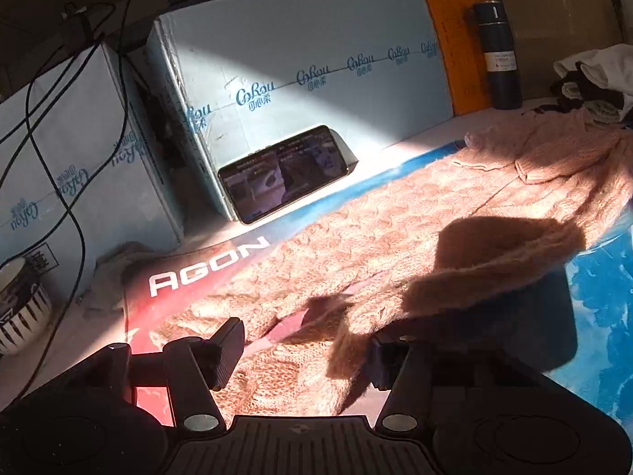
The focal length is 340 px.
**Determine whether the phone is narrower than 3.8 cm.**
nope

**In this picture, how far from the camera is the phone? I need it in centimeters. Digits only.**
40.6

